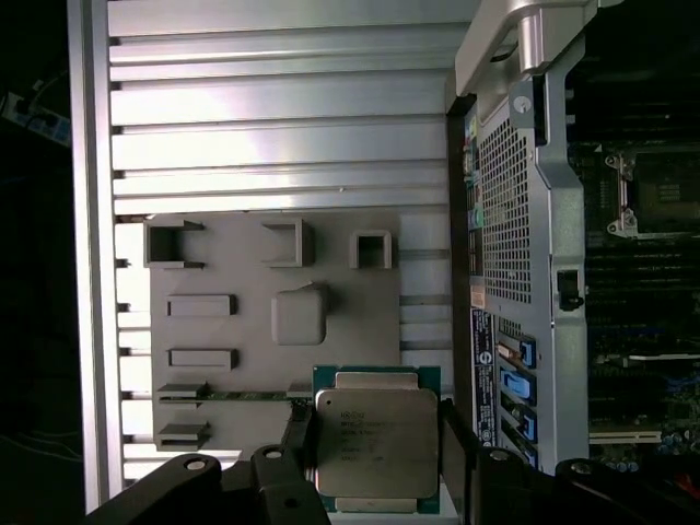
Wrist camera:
<question>Range to the cpu at (374, 441)? Reply in plain English.</question>
<answer>The cpu at (374, 441) sits 15.0 centimeters from the camera.</answer>
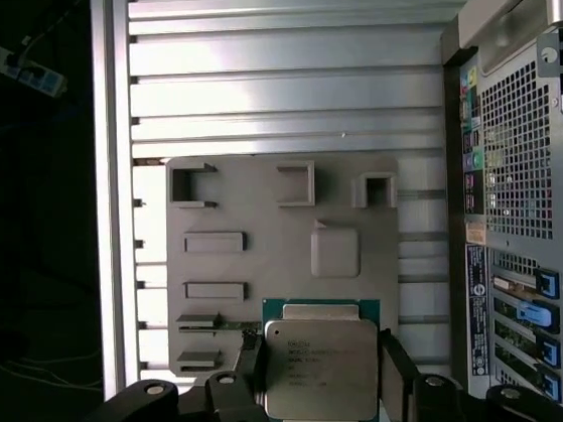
<question>Range to point (86, 385)? Reply in plain English.</question>
<answer>Point (86, 385) sits 125.2 centimeters from the camera.</answer>
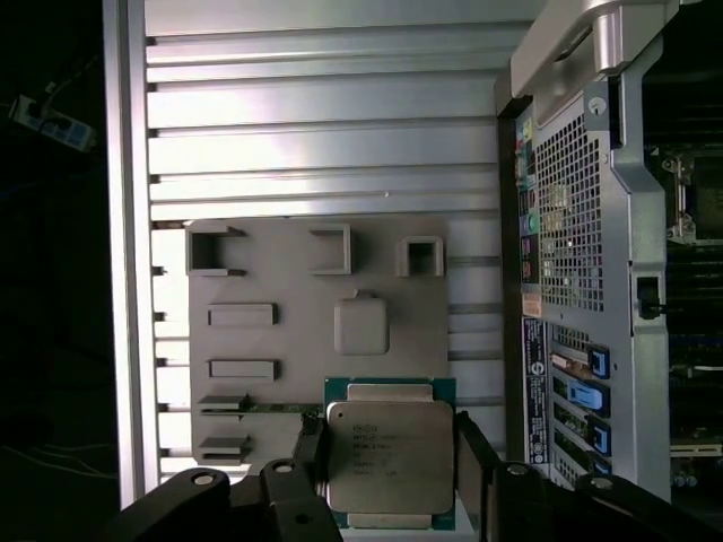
<question>Range to the grey fixture plate at (284, 340)? Reply in plain English.</question>
<answer>The grey fixture plate at (284, 340) sits 37.6 centimeters from the camera.</answer>
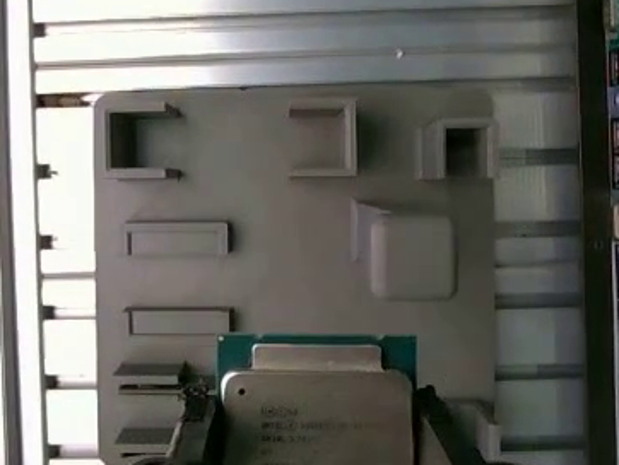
<question>Range to the cpu at (312, 460)? Reply in plain English.</question>
<answer>The cpu at (312, 460) sits 15.4 centimeters from the camera.</answer>
